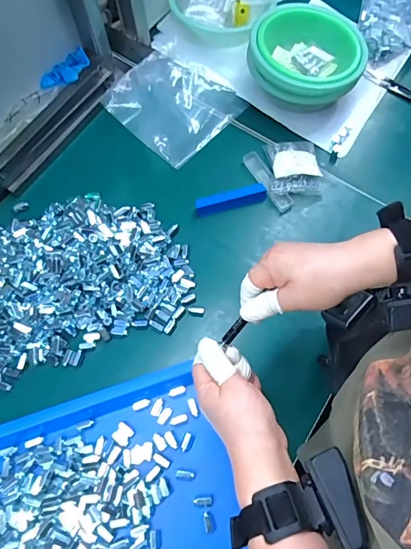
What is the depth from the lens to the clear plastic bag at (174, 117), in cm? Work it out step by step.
Edges: (134, 67), (212, 140)
True size across the line of sight ≈ 18.0 cm
Apparent size = √((212 − 134)² + (140 − 67)²) = 107 px
Focal length ≈ 430 px
Depth = focal length × true size / apparent size = 430 × 18.0 / 107 = 72.3 cm
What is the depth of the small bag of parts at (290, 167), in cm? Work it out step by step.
Edges: (265, 147), (319, 193)
True size across the line of sight ≈ 11.4 cm
Apparent size = √((319 − 265)² + (193 − 147)²) = 71 px
Depth = focal length × true size / apparent size = 430 × 11.4 / 71 = 69.0 cm
